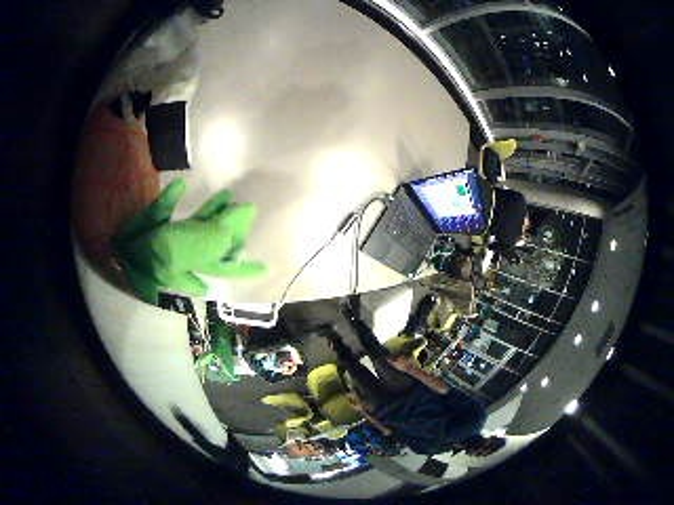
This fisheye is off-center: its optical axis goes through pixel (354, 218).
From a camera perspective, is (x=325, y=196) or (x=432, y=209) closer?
(x=325, y=196)

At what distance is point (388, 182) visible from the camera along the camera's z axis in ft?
1.59

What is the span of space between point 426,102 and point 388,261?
635mm

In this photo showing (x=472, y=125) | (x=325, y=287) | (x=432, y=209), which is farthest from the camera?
(x=472, y=125)

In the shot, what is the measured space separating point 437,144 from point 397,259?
1.646 feet

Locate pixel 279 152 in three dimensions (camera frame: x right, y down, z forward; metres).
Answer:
(-0.166, -0.125, 0.302)

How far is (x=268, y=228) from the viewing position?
319 mm

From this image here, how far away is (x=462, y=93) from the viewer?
1.41 m

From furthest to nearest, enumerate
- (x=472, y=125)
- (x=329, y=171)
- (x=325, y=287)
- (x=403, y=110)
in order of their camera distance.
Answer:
1. (x=472, y=125)
2. (x=403, y=110)
3. (x=325, y=287)
4. (x=329, y=171)

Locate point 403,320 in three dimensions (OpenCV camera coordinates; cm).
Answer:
(47.6, 113.6, 139.1)

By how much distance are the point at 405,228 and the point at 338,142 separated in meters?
0.36

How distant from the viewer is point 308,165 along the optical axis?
344mm

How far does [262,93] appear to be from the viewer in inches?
9.85

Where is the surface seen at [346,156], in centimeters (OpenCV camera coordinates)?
(-2.8, -14.0, 39.2)

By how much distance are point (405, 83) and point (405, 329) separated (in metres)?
2.77

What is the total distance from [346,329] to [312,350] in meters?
0.43

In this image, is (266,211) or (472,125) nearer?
(266,211)

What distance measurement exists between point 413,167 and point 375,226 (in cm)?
25.7

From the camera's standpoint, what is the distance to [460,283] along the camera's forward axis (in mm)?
1111

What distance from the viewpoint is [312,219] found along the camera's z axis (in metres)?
0.38

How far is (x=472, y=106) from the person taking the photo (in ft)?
5.08

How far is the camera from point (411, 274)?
64.5 cm

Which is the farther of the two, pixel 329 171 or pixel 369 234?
pixel 369 234
